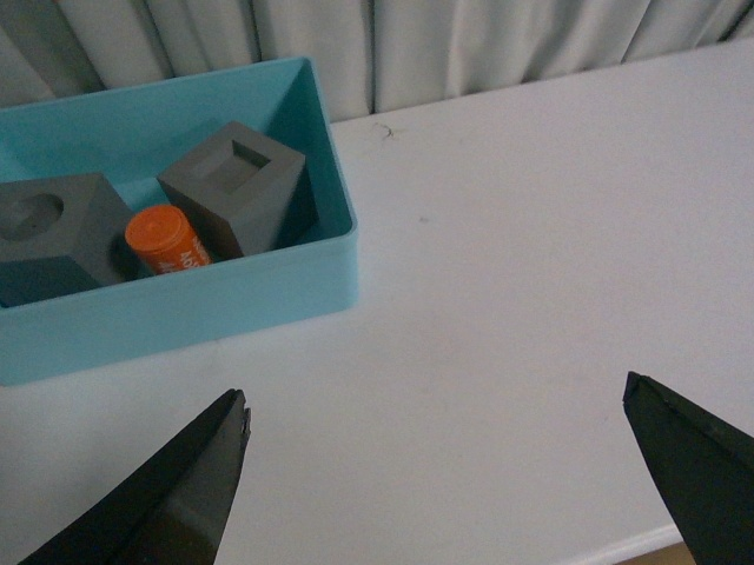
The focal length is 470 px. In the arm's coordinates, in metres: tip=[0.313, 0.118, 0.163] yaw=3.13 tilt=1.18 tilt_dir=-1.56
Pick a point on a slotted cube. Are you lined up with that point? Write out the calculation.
Slotted cube: at (242, 187)
Where the gripper would land if lowered straight down: (412, 564)
Error right in the picture ≈ -0.131 m
Error up in the picture ≈ 0.257 m
Picture right, in the arm's axes = (cos(yaw), sin(yaw)) = (cos(3.13), sin(3.13)) = (-1.000, 0.012)
Picture up, in the arm's axes = (-sin(yaw), cos(yaw)) = (-0.012, -1.000)
Move = error right × picture right + error up × picture up = -0.131 × (-1.000, 0.012) + 0.257 × (-0.012, -1.000) = (0.128, -0.259) m
Target = tip + move = (0.313, 0.118) + (0.128, -0.259) = (0.441, -0.141) m
Distance to move = √(0.128² + (-0.259)²) = 0.289 m
Lined up (within 0.02 m)? 0.289 ≥ 0.02, so no
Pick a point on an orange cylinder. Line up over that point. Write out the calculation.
Orange cylinder: at (160, 234)
Where the gripper would land if lowered straight down: (412, 564)
Error right in the picture ≈ -0.186 m
Error up in the picture ≈ 0.209 m
Picture right, in the arm's axes = (cos(yaw), sin(yaw)) = (cos(3.13), sin(3.13)) = (-1.000, 0.012)
Picture up, in the arm's axes = (-sin(yaw), cos(yaw)) = (-0.012, -1.000)
Move = error right × picture right + error up × picture up = -0.186 × (-1.000, 0.012) + 0.209 × (-0.012, -1.000) = (0.183, -0.211) m
Target = tip + move = (0.313, 0.118) + (0.183, -0.211) = (0.496, -0.093) m
Distance to move = √(0.183² + (-0.211)²) = 0.279 m
Lined up already (within 0.02 m)? 0.279 ≥ 0.02, so no
